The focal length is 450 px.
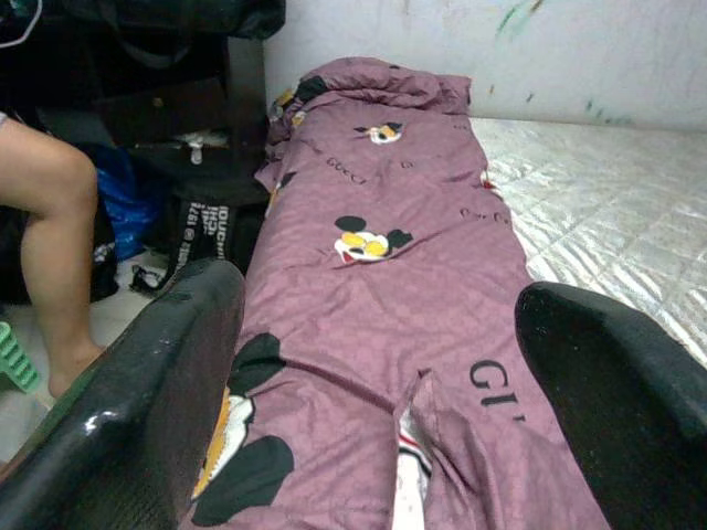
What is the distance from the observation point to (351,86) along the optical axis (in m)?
1.280

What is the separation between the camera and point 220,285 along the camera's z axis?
88mm

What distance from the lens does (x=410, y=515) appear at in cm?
34.3

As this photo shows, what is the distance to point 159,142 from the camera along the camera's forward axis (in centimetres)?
107.5

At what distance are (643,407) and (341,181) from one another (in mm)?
880

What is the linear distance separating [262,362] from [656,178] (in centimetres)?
106.6

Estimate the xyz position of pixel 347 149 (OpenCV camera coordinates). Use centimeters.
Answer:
(-2.0, -25.7, 103.3)

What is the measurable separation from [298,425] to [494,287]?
14.02 inches

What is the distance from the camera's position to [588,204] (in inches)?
37.42

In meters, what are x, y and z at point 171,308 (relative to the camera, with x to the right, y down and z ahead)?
(-0.030, 0.008, 0.073)

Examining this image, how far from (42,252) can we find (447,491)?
32.71 inches

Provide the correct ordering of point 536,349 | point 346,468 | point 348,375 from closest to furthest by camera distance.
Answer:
point 536,349 → point 346,468 → point 348,375

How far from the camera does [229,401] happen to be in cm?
53.5

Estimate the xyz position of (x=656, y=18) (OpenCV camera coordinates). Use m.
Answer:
(0.848, -0.684, 1.264)

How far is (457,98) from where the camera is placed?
1.253m

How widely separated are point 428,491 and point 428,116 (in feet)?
3.487

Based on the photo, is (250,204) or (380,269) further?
(250,204)

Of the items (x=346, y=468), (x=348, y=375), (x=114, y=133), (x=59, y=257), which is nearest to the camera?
(x=346, y=468)

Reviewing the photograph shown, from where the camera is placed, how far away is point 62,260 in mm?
844

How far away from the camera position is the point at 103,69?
38.68 inches

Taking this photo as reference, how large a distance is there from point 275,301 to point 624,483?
0.582 m

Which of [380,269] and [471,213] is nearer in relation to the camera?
[380,269]

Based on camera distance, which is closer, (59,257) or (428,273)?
(428,273)
